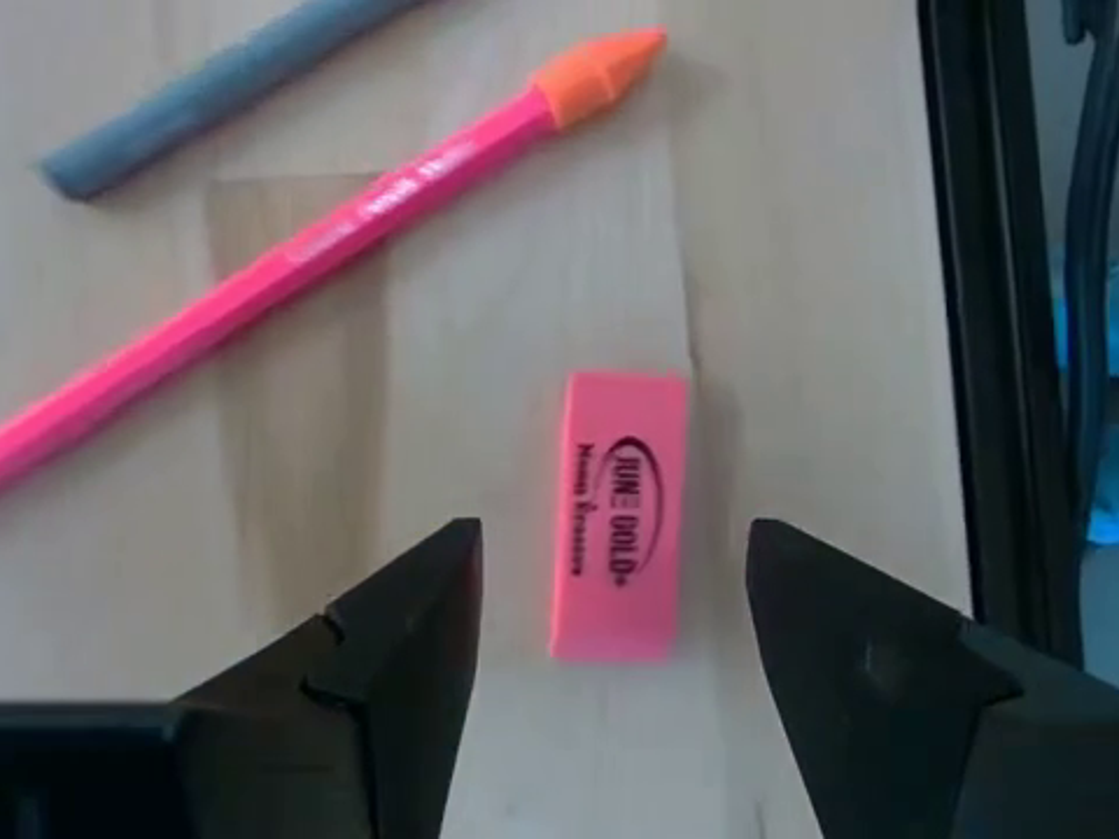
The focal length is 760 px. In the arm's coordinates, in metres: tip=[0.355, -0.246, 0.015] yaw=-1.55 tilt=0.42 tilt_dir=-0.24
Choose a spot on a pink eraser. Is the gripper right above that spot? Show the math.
Pink eraser: pixel (621, 513)
Where the gripper would land: (604, 542)
Gap right in the image ≈ 0.002 m
Gap up in the image ≈ 0.005 m
Image right, in the arm's axes = (cos(yaw), sin(yaw)) = (cos(-1.55), sin(-1.55)) = (0.021, -1.000)
Image up, in the arm's axes = (-sin(yaw), cos(yaw)) = (1.000, 0.021)
Move = gap right · image right + gap up · image up = 0.002 · (0.021, -1.000) + 0.005 · (1.000, 0.021) = (0.005, -0.002) m
Goal = tip + move = (0.355, -0.246) + (0.005, -0.002) = (0.360, -0.248) m
Distance to move = √(0.005² + (-0.002)²) = 0.005 m
Lined up (within 0.02 m)? 0.005 < 0.02, so yes
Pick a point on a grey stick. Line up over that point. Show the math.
Grey stick: pixel (208, 94)
Where the gripper would land: (604, 542)
Gap right in the image ≈ -0.067 m
Gap up in the image ≈ 0.075 m
Image right, in the arm's axes = (cos(yaw), sin(yaw)) = (cos(-1.55), sin(-1.55)) = (0.021, -1.000)
Image up, in the arm's axes = (-sin(yaw), cos(yaw)) = (1.000, 0.021)
Move = gap right · image right + gap up · image up = -0.067 · (0.021, -1.000) + 0.075 · (1.000, 0.021) = (0.074, 0.069) m
Goal = tip + move = (0.355, -0.246) + (0.074, 0.069) = (0.429, -0.177) m
Distance to move = √(0.074² + 0.069²) = 0.101 m
Already lined up (within 0.02 m)? 0.101 ≥ 0.02, so no
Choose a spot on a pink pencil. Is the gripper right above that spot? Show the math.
Pink pencil: pixel (208, 304)
Where the gripper would land: (604, 542)
Gap right in the image ≈ -0.067 m
Gap up in the image ≈ 0.040 m
Image right, in the arm's axes = (cos(yaw), sin(yaw)) = (cos(-1.55), sin(-1.55)) = (0.021, -1.000)
Image up, in the arm's axes = (-sin(yaw), cos(yaw)) = (1.000, 0.021)
Move = gap right · image right + gap up · image up = -0.067 · (0.021, -1.000) + 0.040 · (1.000, 0.021) = (0.039, 0.068) m
Goal = tip + move = (0.355, -0.246) + (0.039, 0.068) = (0.394, -0.178) m
Distance to move = √(0.039² + 0.068²) = 0.078 m
Lined up (within 0.02 m)? 0.078 ≥ 0.02, so no
